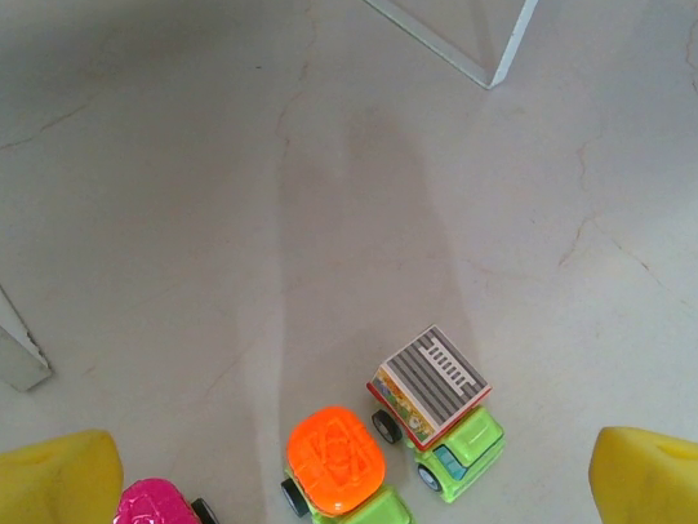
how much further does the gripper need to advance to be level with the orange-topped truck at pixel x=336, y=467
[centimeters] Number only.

3.9

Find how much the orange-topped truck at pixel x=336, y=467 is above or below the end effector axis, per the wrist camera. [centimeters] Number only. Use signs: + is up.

-4.6

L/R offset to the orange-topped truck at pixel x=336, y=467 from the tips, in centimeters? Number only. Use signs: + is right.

-0.5

